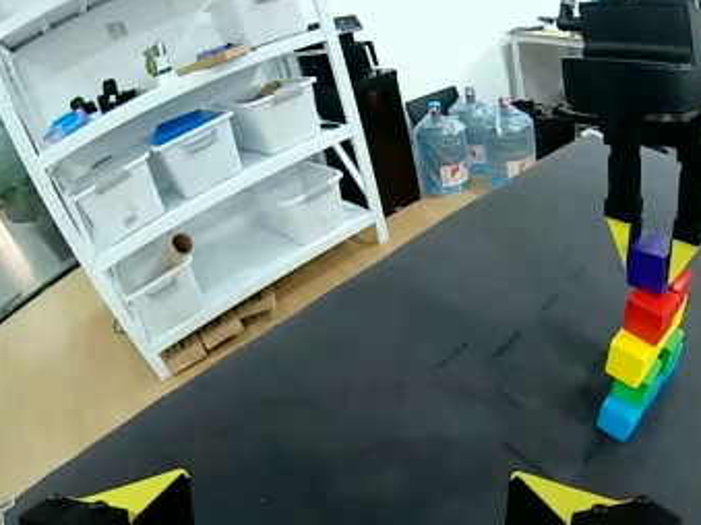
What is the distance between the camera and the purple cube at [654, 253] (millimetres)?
236 millimetres.

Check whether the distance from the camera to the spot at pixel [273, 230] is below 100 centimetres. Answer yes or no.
No.

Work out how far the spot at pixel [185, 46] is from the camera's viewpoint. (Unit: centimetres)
158.6 centimetres.

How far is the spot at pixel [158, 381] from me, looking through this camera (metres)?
1.537 metres.

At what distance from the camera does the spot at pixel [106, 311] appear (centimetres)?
207.2 centimetres.

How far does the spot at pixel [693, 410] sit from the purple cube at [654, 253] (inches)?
6.6 inches.

